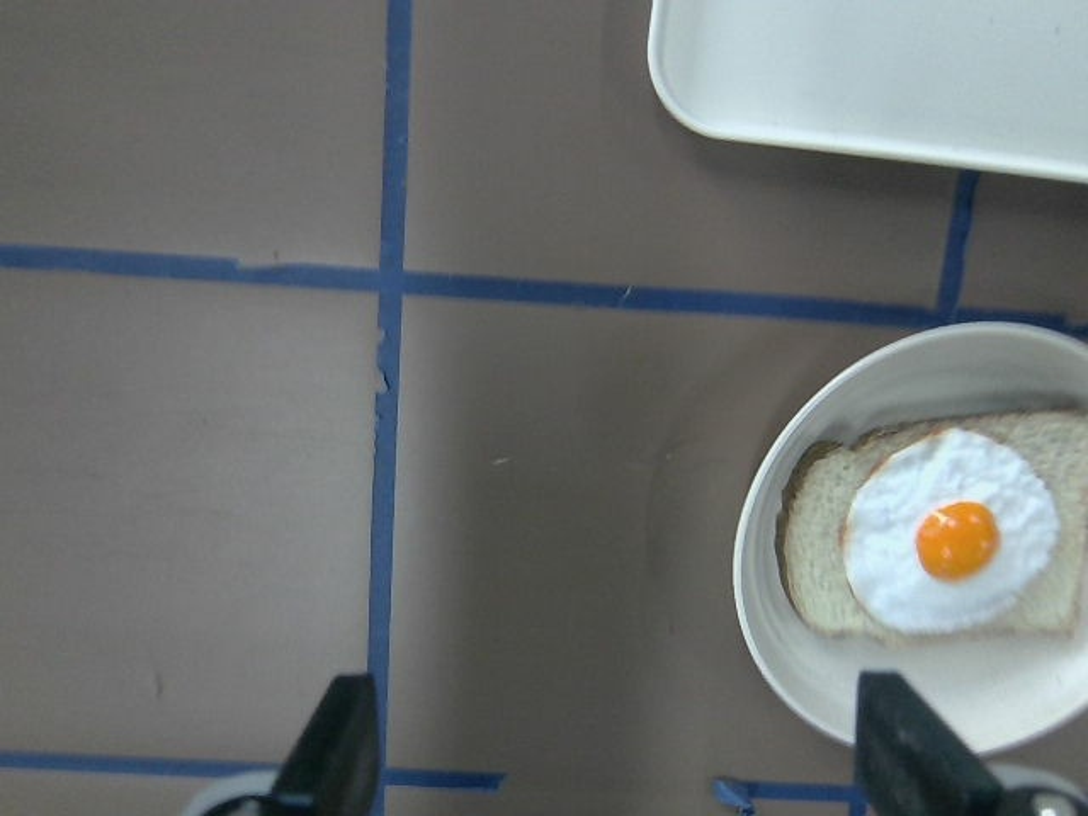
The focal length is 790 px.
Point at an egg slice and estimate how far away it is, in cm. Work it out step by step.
Pixel: (949, 527)
Opposite edges: (869, 612), (1022, 460)
Apparent size = sqrt((1022 - 869)^2 + (612 - 460)^2) = 216 px
True size ≈ 9.1 cm
Depth = focal length * true size / apparent size = 790 * 9.1 / 216 = 33.3 cm
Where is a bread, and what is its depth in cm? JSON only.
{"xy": [1048, 437], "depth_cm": 33.6}
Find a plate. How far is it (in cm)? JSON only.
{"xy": [1003, 692], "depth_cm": 36.8}
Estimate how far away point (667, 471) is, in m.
0.354
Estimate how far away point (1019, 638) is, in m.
0.372
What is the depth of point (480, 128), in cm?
32.3
